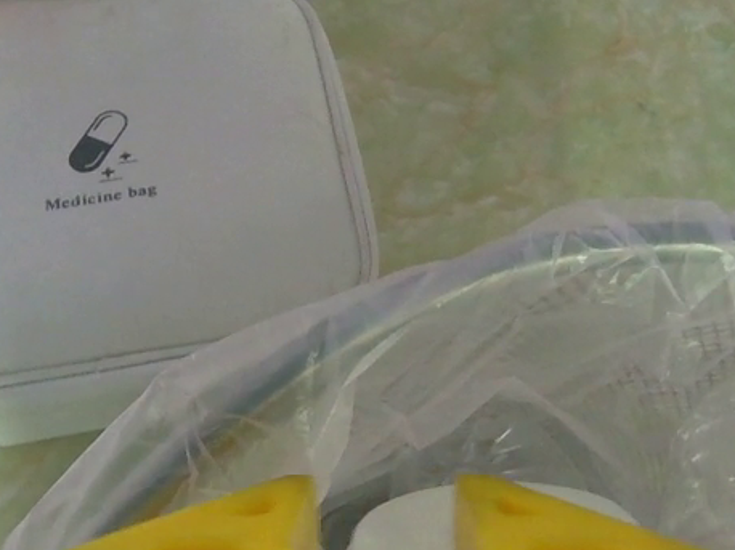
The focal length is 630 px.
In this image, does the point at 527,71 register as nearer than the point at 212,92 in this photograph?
No

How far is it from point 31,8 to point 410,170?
245 millimetres

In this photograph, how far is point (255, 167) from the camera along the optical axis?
12.71 inches

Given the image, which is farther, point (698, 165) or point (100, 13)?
point (698, 165)

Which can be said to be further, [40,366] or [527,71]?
[527,71]

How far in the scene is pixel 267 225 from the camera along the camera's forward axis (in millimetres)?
312

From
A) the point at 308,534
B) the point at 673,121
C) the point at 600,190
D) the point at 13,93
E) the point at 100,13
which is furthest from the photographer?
the point at 673,121

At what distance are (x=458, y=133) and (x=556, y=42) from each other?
5.11 inches

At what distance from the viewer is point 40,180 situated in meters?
0.305

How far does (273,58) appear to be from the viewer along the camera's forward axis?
13.73 inches

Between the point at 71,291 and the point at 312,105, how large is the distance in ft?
0.505

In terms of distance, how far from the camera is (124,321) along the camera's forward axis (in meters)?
0.285

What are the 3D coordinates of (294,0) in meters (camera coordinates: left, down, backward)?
(0.043, -0.160, -0.366)

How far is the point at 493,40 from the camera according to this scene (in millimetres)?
496

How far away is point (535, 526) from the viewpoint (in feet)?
0.238

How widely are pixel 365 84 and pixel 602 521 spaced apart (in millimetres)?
427

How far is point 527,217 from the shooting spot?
0.437 m

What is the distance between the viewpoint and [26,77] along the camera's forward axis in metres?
0.325

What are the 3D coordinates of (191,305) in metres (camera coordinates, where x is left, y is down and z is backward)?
(0.081, 0.014, -0.292)

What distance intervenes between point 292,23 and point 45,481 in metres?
0.287

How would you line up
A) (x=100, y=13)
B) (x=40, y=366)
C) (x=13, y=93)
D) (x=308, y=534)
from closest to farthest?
1. (x=308, y=534)
2. (x=40, y=366)
3. (x=13, y=93)
4. (x=100, y=13)

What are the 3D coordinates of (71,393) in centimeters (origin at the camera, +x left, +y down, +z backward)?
(12.9, 5.2, -27.6)

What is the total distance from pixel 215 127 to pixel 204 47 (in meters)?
0.053
